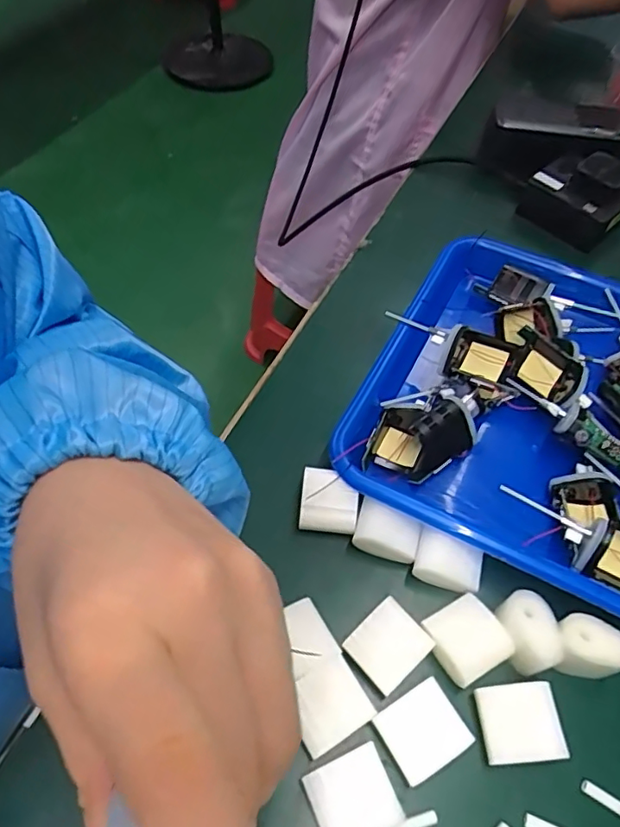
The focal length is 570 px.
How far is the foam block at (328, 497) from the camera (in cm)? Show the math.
Endpoints: (332, 470), (325, 532)
Real size: about 3.7 cm
Apparent size = sqrt((332 - 325)^2 + (532 - 470)^2) = 62 px
Depth = focal length * real size / apparent size = 570 * 3.7 / 62 = 34.0 cm
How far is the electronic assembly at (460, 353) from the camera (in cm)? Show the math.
Endpoints: (385, 314), (520, 351)
Real size: about 9.2 cm
Apparent size = sqrt((520 - 385)^2 + (351 - 314)^2) = 140 px
Depth = focal length * real size / apparent size = 570 * 9.2 / 140 = 37.5 cm
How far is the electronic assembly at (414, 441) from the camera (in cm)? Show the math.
Endpoints: (369, 437), (476, 437)
Real size: about 6.7 cm
Apparent size = 476 - 369 = 107 px
Depth = focal length * real size / apparent size = 570 * 6.7 / 107 = 35.7 cm
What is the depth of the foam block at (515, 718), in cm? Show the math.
Endpoints: (513, 683), (530, 763)
Real size: about 4.0 cm
Apparent size = sqrt((530 - 513)^2 + (763 - 683)^2) = 82 px
Depth = focal length * real size / apparent size = 570 * 4.0 / 82 = 27.8 cm
